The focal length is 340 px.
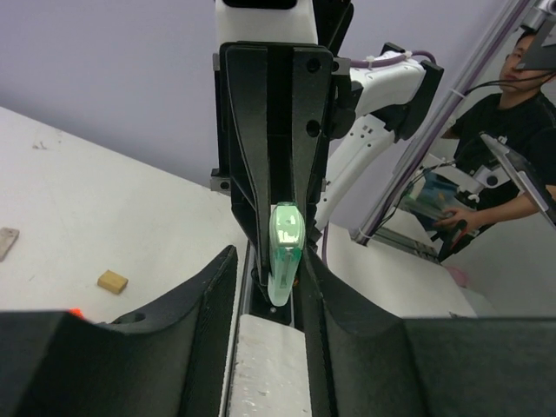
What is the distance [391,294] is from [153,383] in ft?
2.508

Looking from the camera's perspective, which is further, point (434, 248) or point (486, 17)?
point (434, 248)

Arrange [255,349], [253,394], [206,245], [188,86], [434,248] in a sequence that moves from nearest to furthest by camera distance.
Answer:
1. [253,394]
2. [255,349]
3. [206,245]
4. [188,86]
5. [434,248]

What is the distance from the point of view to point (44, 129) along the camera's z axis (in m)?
0.709

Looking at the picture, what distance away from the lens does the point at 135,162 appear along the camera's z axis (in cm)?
76.0

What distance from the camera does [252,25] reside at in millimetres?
190

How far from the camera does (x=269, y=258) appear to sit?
0.515ft

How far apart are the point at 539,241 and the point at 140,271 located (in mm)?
2267

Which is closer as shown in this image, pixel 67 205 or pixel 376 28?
pixel 67 205

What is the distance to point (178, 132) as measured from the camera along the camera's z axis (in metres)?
0.780

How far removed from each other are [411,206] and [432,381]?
1336mm

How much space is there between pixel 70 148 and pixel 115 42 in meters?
0.237

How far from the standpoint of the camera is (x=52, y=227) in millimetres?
506

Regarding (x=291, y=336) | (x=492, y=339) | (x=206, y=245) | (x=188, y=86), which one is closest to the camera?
(x=492, y=339)

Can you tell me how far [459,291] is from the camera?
3.035 ft

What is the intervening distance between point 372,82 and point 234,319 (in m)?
0.377

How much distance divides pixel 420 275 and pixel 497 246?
163.6 cm

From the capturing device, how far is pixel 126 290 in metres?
0.471

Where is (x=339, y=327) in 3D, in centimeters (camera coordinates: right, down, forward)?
(1.0, 2.2, 6.3)

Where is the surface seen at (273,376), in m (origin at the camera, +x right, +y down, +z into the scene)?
(-0.014, 0.222, 0.453)

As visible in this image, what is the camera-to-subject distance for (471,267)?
2290 millimetres

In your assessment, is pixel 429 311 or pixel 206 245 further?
pixel 429 311

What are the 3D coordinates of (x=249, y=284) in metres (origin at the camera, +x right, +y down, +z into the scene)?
(-0.057, 0.125, 0.579)
